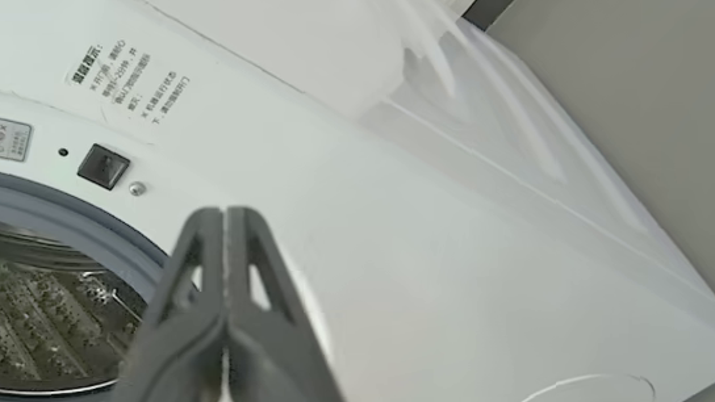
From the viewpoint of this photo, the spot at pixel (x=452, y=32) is 748 millimetres away.
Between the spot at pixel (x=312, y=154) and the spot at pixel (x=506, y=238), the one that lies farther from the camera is the spot at pixel (x=506, y=238).
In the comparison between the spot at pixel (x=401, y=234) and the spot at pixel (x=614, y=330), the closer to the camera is the spot at pixel (x=401, y=234).
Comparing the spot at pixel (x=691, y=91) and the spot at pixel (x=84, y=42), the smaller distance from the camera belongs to the spot at pixel (x=84, y=42).
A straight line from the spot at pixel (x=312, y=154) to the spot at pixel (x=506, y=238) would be 130 millimetres long.
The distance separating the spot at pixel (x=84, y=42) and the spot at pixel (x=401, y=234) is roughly 199 millimetres.
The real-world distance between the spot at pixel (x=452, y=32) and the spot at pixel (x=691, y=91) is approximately 234 millimetres.
